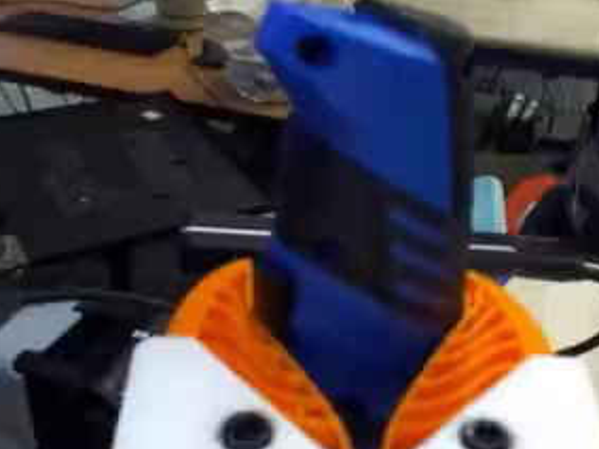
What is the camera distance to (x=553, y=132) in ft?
10.544

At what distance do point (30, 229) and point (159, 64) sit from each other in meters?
0.893

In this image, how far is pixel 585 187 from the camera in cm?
111.1

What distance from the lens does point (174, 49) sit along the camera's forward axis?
1744 mm

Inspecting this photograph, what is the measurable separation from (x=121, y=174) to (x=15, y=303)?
0.537m

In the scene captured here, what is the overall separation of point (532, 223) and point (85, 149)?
58.0cm

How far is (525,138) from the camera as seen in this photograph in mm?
2579

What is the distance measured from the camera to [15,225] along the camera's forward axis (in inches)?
33.70

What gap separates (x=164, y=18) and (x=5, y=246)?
0.822 metres

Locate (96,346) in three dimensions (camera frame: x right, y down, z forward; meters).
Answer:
(-0.101, 0.061, 0.396)

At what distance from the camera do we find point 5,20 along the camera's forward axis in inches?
74.43

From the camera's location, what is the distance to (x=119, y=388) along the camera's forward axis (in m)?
0.373

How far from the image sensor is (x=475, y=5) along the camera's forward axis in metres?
2.322

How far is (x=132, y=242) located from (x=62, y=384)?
46.0 cm

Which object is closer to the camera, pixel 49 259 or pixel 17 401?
pixel 17 401

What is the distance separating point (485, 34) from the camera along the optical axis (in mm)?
2045

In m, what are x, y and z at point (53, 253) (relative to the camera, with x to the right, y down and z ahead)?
(-0.249, 0.029, 0.807)

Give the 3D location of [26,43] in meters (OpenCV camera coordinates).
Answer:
(-0.616, -0.411, 1.794)

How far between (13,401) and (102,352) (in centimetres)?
5.1
